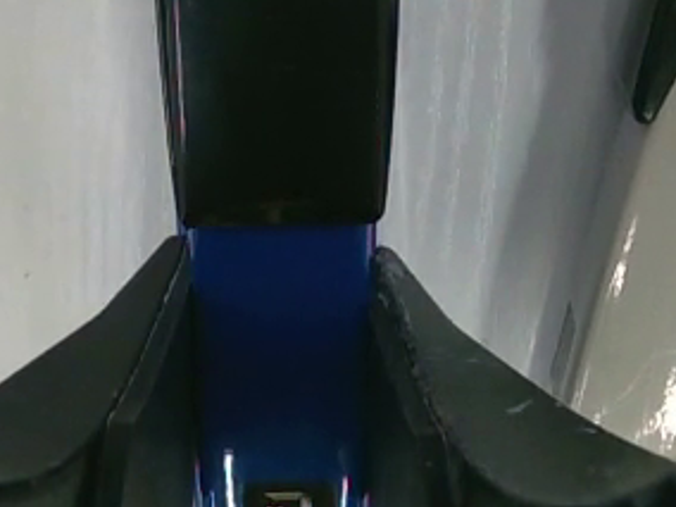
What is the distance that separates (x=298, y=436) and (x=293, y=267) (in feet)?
0.081

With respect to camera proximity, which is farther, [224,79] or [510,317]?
[510,317]

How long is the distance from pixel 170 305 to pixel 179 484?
2.1 cm

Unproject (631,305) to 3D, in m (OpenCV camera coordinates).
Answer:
(0.045, 0.008, 0.149)

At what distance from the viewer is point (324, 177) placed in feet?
0.375

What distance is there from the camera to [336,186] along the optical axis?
0.115m

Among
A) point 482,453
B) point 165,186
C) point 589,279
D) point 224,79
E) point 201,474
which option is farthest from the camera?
point 165,186

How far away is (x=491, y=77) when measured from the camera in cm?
16.2

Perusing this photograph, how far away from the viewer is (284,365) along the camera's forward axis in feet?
0.406

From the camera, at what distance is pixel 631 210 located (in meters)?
0.145

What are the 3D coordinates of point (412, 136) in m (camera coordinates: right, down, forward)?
(0.013, -0.021, 0.167)

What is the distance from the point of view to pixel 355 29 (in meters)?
0.107

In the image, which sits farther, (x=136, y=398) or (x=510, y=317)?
(x=510, y=317)

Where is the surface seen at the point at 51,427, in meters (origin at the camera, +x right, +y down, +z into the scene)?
(-0.024, 0.015, 0.079)

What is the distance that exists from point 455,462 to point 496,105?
0.342 feet

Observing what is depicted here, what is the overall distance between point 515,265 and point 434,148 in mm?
27

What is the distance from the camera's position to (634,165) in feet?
0.470

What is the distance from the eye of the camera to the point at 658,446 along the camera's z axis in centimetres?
15.5

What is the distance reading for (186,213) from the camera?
11.5 centimetres

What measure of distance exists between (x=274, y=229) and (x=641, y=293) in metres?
0.063

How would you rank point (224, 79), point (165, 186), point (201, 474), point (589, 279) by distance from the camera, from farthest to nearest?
point (165, 186)
point (589, 279)
point (201, 474)
point (224, 79)

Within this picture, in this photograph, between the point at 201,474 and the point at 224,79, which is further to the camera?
the point at 201,474
